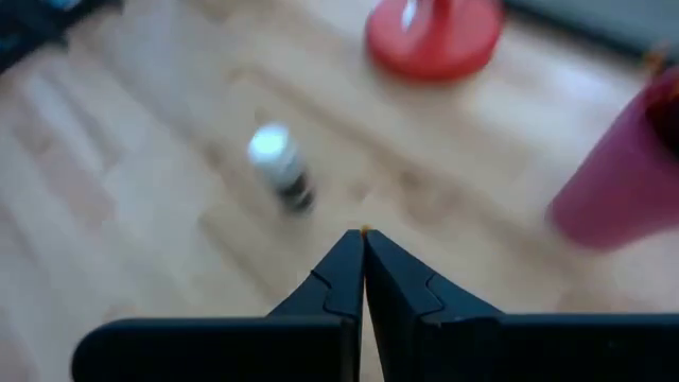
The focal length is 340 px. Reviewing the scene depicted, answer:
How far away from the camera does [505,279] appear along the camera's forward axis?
0.890ft

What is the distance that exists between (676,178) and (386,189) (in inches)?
7.69

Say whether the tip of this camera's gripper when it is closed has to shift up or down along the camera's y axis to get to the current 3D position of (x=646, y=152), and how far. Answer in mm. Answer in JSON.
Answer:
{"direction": "up", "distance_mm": 37}

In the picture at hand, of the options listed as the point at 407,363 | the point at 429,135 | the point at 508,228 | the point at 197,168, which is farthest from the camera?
the point at 197,168

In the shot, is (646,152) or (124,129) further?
(124,129)

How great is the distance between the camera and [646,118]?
18.3 cm

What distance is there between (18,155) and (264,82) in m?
0.310

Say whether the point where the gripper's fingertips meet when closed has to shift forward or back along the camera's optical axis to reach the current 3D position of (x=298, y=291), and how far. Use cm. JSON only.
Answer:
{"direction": "back", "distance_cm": 4.2}

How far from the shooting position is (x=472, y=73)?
1.189ft

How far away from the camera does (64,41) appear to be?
19.69 inches

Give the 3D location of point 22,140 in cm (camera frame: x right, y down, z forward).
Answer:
(-38.8, -5.8, 42.1)

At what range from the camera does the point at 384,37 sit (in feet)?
1.216

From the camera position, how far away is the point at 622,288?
25.7 centimetres

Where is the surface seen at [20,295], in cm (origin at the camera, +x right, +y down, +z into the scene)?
(-30.3, 10.3, 32.8)

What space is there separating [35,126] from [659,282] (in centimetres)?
65.9

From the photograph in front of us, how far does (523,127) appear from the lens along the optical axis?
1.077 ft

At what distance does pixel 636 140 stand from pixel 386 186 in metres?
0.183

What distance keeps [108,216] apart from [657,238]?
1.618 feet

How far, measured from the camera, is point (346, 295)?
0.214 ft

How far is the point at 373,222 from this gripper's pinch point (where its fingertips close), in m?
0.201

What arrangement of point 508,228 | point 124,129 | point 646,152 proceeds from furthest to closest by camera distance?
point 124,129, point 508,228, point 646,152

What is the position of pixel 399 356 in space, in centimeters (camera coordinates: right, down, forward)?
(1.3, 3.5, 7.1)

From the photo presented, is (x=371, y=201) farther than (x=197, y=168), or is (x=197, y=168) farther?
(x=197, y=168)

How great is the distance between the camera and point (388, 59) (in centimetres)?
36.6

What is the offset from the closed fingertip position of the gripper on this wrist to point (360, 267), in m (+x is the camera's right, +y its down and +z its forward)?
(-0.005, 0.000, -0.031)

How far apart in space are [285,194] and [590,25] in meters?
0.354

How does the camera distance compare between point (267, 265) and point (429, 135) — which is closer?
point (267, 265)
